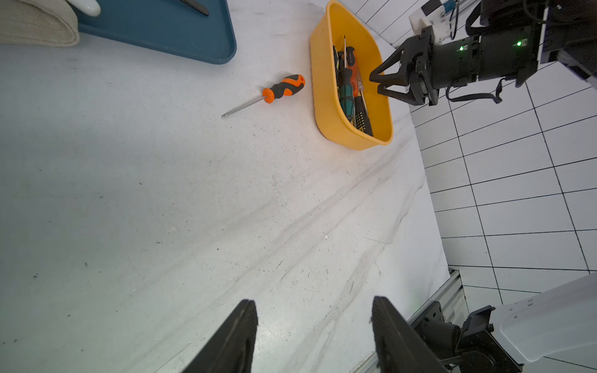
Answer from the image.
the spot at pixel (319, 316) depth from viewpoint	0.292 m
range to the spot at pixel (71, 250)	0.158 m
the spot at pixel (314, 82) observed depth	0.362 m
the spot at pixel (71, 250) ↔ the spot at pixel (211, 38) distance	0.255 m
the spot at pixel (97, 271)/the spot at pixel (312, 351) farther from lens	The spot at pixel (312, 351)
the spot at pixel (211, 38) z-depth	0.267 m
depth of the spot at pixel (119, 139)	0.189 m
